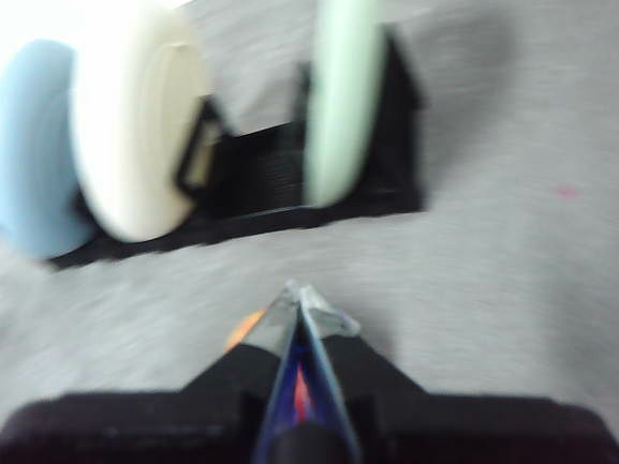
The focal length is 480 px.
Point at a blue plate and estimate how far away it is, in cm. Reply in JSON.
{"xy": [28, 188], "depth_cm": 37.6}
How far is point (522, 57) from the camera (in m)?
0.38
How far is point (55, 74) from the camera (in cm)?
39.1
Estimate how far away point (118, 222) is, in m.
0.33
